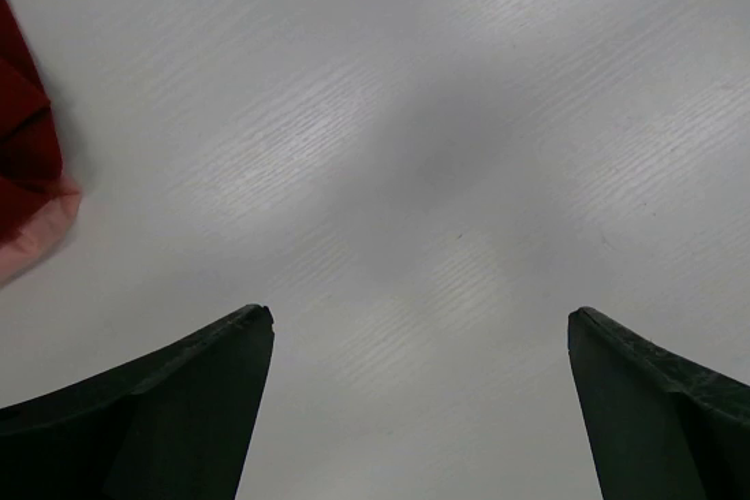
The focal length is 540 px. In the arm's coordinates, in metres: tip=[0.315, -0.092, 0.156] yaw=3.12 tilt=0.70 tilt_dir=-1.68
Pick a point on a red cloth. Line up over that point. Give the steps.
Red cloth: at (21, 125)
Where the gripper would land: (409, 235)
Error right in the picture ~ -0.174 m
Error up in the picture ~ 0.058 m
Picture right, in the arm's axes = (cos(yaw), sin(yaw)) = (cos(3.12), sin(3.12)) = (-1.000, 0.022)
Picture up, in the arm's axes = (-sin(yaw), cos(yaw)) = (-0.022, -1.000)
Move = error right * picture right + error up * picture up = -0.174 * (-1.000, 0.022) + 0.058 * (-0.022, -1.000) = (0.173, -0.062) m
Goal = tip + move = (0.315, -0.092) + (0.173, -0.062) = (0.488, -0.154) m
Length of the move = sqrt(0.173**2 + (-0.062)**2) = 0.184 m
Lined up before the move (within 0.02 m)? 0.184 >= 0.02, so no
